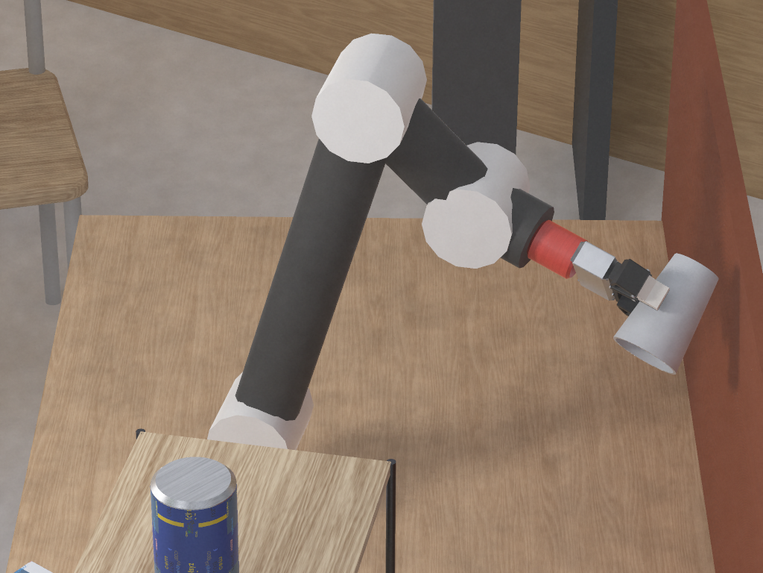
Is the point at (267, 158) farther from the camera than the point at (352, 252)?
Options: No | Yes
Yes
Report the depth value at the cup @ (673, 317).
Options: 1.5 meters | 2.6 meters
2.6 meters
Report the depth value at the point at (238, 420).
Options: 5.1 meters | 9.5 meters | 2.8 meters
2.8 meters
